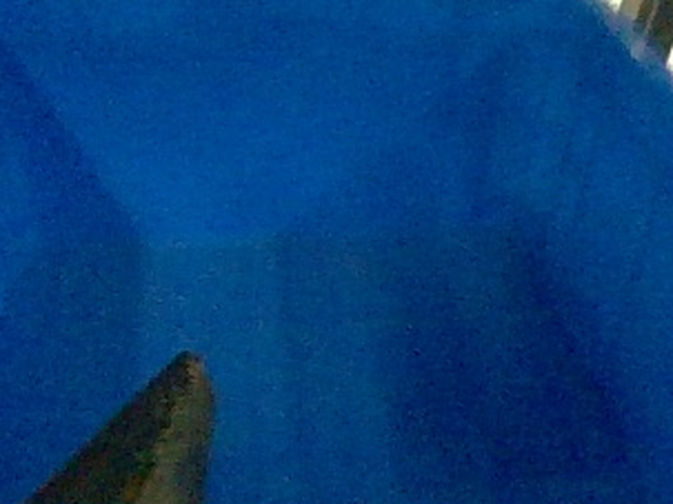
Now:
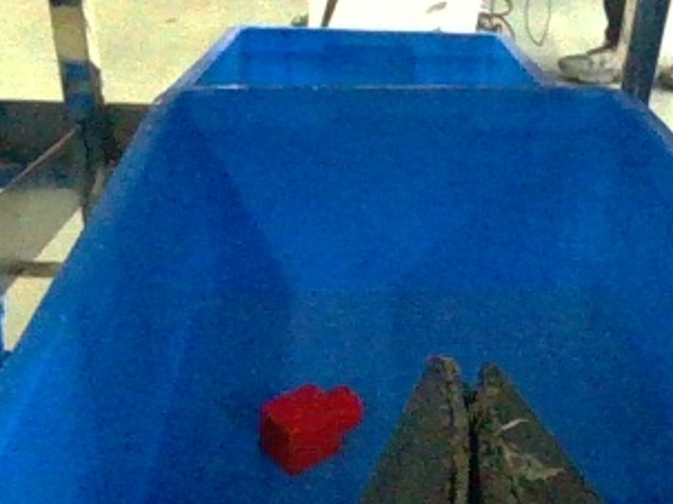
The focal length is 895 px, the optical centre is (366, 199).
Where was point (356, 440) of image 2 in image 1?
[231, 479]
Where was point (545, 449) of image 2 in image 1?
on the gripper
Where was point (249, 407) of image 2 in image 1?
[82, 434]
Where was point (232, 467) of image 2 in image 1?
out of view
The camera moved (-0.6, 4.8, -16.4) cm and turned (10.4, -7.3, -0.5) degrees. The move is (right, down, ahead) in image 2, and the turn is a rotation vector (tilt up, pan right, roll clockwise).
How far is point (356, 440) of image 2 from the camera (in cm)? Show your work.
Same point in image 1: (231, 479)
Lens distortion: small
With the camera's turn undone = (231, 479) rotated by (-10.4, 7.3, 0.5) degrees = (337, 665)
Parallax in y = 665 − 440 = 225 px
Pixels from centre = 665 − 199 = 466 px
Depth = (focal length × move down − pixels from centre × move ahead) / parallax = (895 × 4.8 − 466 × (-16.4)) / 225 = (4296 − (-7642.4)) / 225 = 11938.4 / 225 = 53.1 cm
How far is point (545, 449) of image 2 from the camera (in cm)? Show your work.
Same point in image 1: it moves with the camera, so can't triangulate
Estimated depth ≈ 8.5 cm
